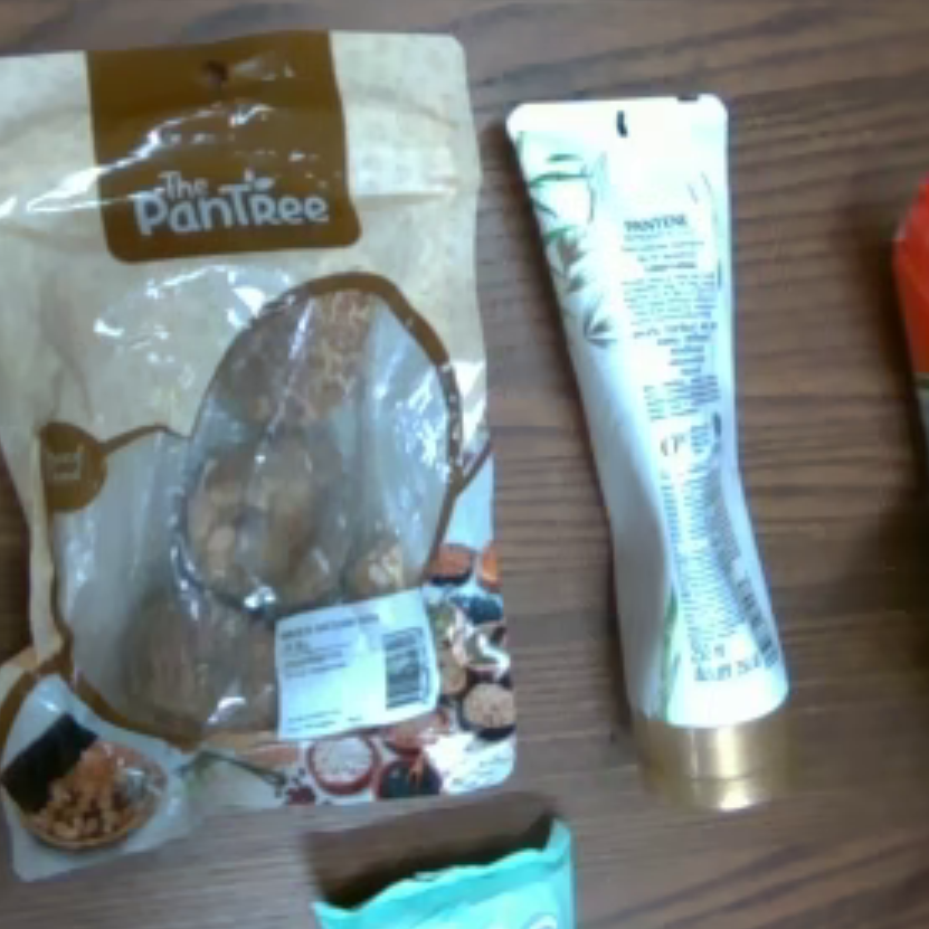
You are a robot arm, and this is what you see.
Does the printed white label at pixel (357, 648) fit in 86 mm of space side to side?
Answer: yes
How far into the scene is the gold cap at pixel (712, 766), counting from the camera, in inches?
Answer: approx. 12.2 in
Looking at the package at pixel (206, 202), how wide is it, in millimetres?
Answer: approx. 134 mm
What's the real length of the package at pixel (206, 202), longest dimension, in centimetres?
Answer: approx. 21.7 cm
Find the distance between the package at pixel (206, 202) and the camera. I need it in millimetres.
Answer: approx. 296 mm
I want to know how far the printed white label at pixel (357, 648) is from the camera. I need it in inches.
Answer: approx. 12.4 in
